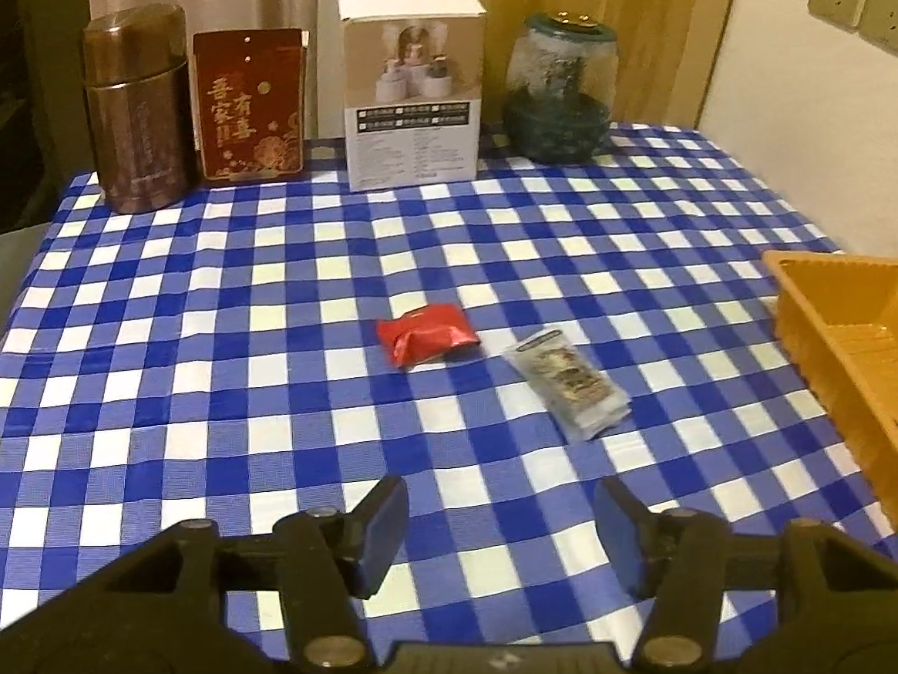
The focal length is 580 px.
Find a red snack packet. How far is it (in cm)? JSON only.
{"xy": [425, 339], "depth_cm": 39.1}
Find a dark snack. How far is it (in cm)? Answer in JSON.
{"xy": [569, 385], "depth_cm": 36.7}
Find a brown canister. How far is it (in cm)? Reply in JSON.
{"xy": [132, 106], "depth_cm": 41.8}
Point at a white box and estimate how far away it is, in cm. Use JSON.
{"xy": [410, 91], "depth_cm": 49.8}
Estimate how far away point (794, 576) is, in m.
0.073
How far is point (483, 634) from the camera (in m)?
0.266
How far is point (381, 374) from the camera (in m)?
0.387
